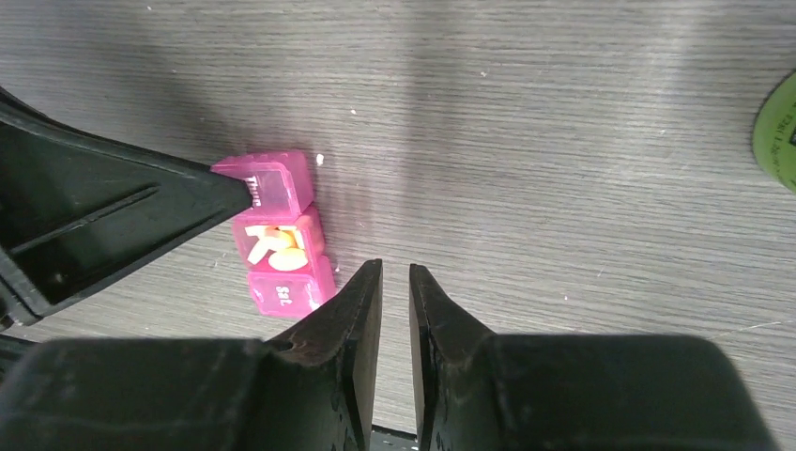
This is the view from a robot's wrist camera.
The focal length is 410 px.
nearer to end effector the pink pill box near (277, 230) vs the green bottle near (774, 122)	the pink pill box
